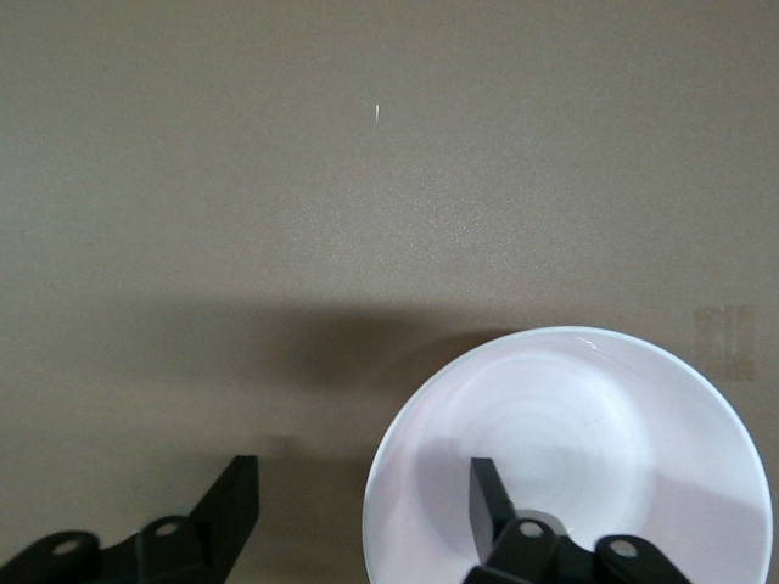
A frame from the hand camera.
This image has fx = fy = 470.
Give me the in-plane correction for aiming the gripper at the pink bowl near (571, 451). Use centimetres.
right by 7.8 cm / up by 0.3 cm
